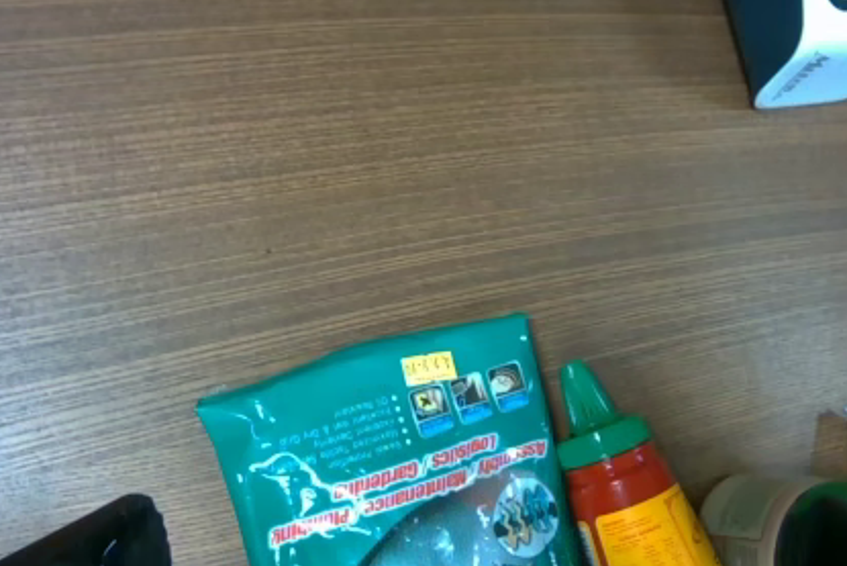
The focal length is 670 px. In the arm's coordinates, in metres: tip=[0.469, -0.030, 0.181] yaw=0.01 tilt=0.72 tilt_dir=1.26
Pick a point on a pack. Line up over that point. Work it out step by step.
Pack: at (386, 450)
Spot straight below the gripper: (363, 473)
Error right in the image ~ 0.008 m
Error up in the image ~ 0.009 m
Image right, in the arm's axes = (cos(yaw), sin(yaw)) = (cos(0.01), sin(0.01)) = (1.000, 0.010)
Image up, in the arm's axes = (-sin(yaw), cos(yaw)) = (-0.010, 1.000)
Move = error right * image right + error up * image up = 0.008 * (1.000, 0.010) + 0.009 * (-0.010, 1.000) = (0.008, 0.009) m
Target = tip + move = (0.469, -0.030) + (0.008, 0.009) = (0.477, -0.021) m
Length of the move = sqrt(0.008**2 + 0.009**2) = 0.012 m
Lined up before the move (within 0.02 m)? 0.012 < 0.02, so yes
